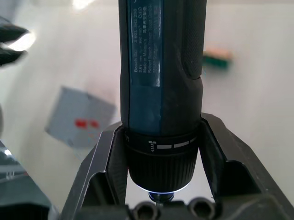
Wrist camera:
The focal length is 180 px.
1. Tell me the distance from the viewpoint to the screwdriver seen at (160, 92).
2.7 inches or so.
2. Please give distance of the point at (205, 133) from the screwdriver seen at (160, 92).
About 1.1 inches.
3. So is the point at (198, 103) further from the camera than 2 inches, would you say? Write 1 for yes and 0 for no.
1
